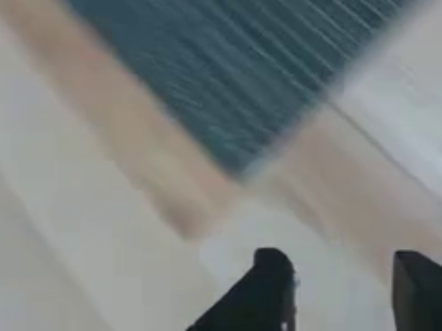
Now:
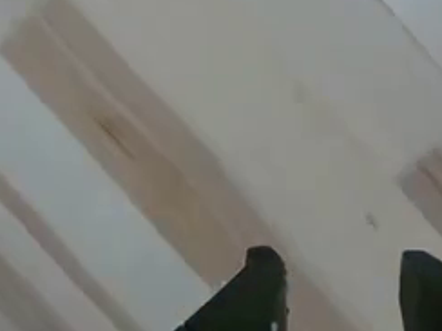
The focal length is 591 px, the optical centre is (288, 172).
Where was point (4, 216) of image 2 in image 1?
out of view
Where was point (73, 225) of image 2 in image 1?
out of view
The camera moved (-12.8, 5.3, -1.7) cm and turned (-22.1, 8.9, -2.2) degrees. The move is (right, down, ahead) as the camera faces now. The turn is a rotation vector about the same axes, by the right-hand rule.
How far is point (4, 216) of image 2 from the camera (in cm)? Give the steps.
Match in image 1: out of view, so can't triangulate
Estimated depth ≈ 25.2 cm
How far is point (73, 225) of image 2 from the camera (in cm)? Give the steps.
Match in image 1: out of view, so can't triangulate
Estimated depth ≈ 25.1 cm
